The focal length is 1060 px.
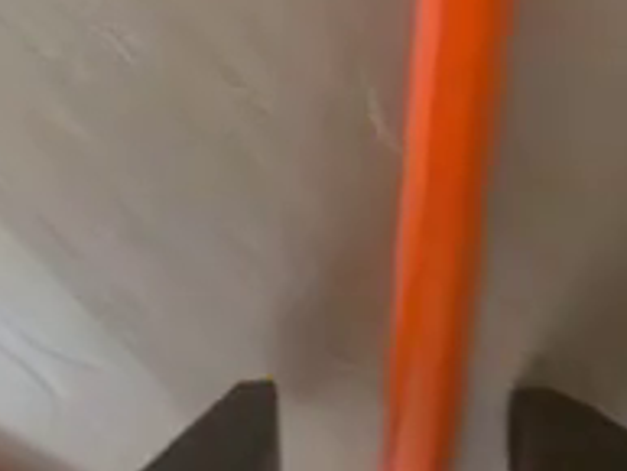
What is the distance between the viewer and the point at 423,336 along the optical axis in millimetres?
99

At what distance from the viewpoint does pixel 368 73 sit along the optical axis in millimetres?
93

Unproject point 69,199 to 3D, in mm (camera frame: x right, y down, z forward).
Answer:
(-24, -3, 104)

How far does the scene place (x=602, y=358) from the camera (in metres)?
0.100

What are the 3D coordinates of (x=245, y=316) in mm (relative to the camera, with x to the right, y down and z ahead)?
(-7, 8, 106)

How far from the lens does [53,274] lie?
0.108 metres

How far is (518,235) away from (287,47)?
27mm

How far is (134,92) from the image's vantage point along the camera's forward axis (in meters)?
0.098

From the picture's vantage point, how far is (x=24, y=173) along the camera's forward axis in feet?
0.339

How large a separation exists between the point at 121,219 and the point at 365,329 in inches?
1.03

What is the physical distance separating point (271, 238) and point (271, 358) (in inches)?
0.53

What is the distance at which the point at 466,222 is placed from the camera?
94 mm

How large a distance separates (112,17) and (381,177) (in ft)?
0.093

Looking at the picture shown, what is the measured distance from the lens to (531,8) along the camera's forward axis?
88mm

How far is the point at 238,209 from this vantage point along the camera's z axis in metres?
0.101

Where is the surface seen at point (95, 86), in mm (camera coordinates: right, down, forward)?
(-20, -14, 98)

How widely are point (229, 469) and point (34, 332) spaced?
40 mm

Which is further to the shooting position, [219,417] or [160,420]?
[160,420]

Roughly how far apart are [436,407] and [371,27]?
3.7 centimetres
